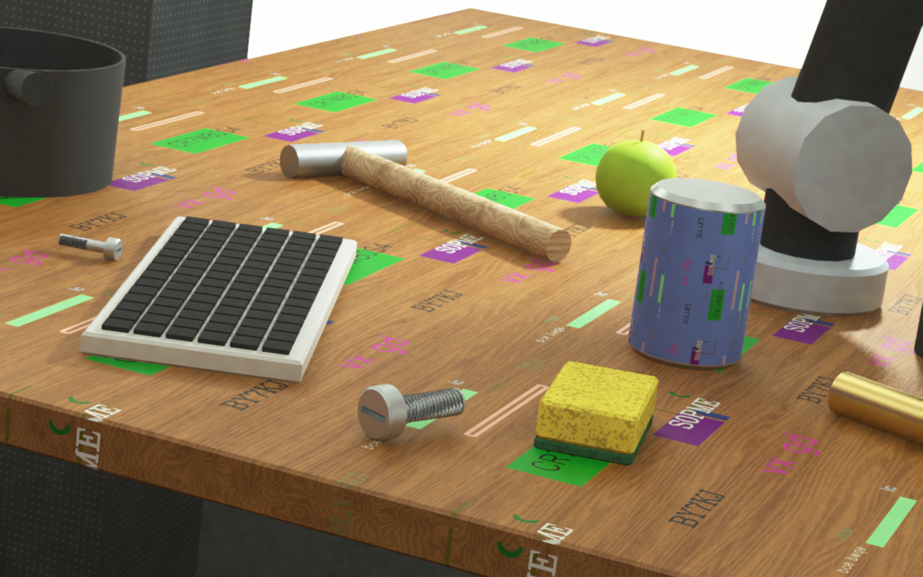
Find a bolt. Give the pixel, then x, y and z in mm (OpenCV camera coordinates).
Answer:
(399, 410), at (-34, 66, 1247)

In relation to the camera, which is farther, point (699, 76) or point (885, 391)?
point (699, 76)

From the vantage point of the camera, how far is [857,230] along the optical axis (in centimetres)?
163.0

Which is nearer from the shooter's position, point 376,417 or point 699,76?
point 376,417

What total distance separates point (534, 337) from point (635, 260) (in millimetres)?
251

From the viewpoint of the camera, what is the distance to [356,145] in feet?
6.15

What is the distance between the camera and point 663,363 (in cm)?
146.8

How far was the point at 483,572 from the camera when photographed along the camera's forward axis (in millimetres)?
1166

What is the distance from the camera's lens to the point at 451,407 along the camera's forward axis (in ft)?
4.21

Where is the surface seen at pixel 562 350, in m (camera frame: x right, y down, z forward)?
(0.065, 0.040, 1.471)

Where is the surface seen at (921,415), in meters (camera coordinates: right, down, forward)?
(0.272, 0.075, 1.360)

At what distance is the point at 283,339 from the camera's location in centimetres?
136.2

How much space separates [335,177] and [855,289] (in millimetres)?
459

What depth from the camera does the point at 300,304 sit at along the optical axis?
1.44 m

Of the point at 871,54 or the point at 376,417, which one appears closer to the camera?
the point at 376,417

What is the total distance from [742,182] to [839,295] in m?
0.43

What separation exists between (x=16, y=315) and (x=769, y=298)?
544 millimetres

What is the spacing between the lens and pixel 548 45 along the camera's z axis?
2.66m
